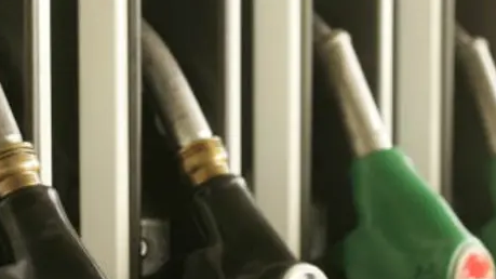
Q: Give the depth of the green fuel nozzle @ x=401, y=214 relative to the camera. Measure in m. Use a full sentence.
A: The green fuel nozzle @ x=401, y=214 lies at roughly 1.61 m from the camera.
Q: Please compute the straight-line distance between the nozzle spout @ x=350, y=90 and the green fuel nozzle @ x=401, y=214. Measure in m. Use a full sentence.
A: The 3D distance between the nozzle spout @ x=350, y=90 and the green fuel nozzle @ x=401, y=214 comes to 0.10 m.
